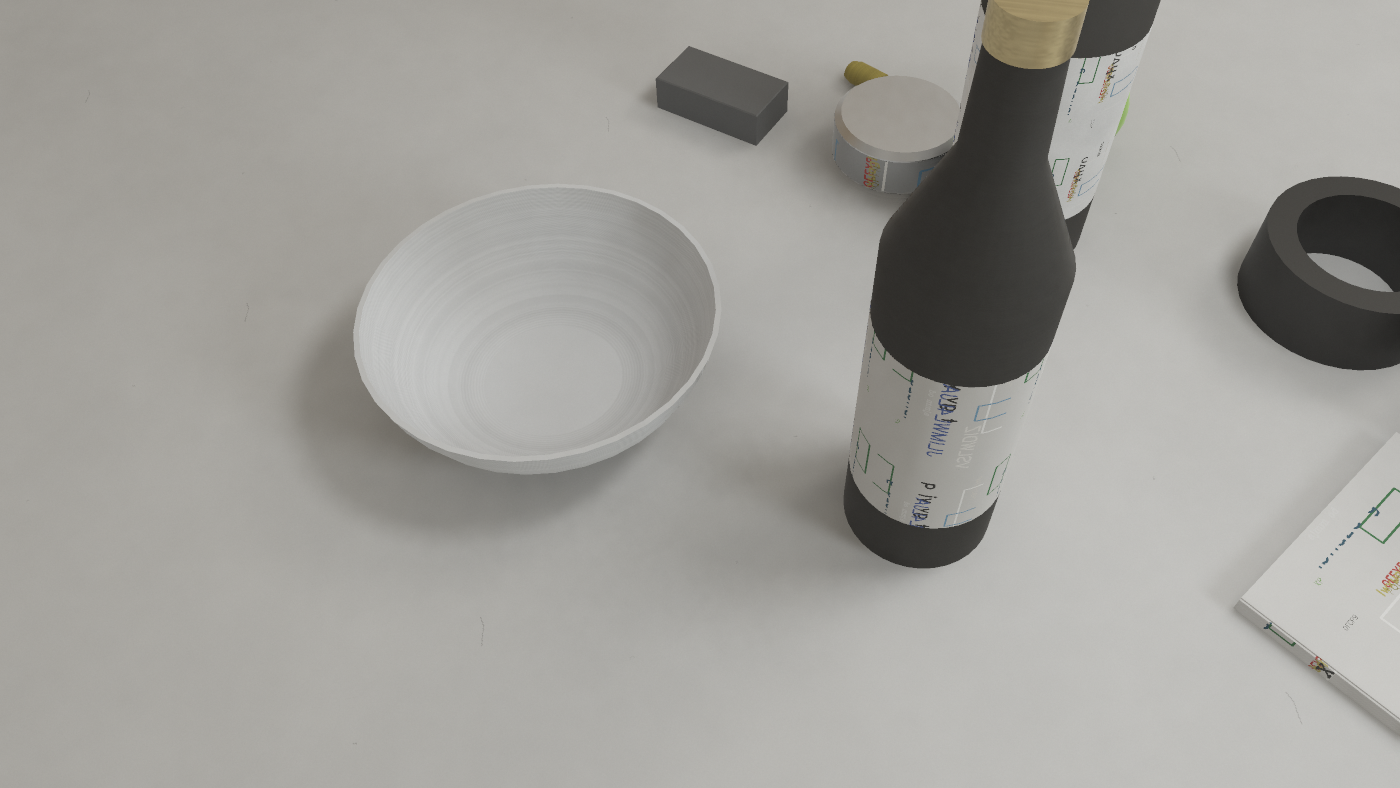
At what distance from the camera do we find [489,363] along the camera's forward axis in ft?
2.117

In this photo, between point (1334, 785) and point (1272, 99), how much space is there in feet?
1.590

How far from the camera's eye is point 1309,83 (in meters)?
0.784

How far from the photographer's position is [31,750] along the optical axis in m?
0.518

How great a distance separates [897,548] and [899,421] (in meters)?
0.100

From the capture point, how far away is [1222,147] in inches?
29.37

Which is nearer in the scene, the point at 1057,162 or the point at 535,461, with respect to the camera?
the point at 535,461

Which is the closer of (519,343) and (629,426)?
(629,426)

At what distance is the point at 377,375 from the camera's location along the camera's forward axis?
58.4 cm

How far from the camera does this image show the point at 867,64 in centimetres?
78.8

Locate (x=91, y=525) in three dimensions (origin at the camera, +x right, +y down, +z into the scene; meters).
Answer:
(-0.322, 0.070, 0.591)

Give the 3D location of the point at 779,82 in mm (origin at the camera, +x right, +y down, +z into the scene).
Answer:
(54, -212, 759)

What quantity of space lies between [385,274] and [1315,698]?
51.1cm

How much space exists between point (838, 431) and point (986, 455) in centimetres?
13.8

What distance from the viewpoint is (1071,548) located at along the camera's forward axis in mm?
567

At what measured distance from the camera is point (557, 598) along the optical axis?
21.97 inches

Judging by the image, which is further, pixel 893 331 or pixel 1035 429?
pixel 1035 429
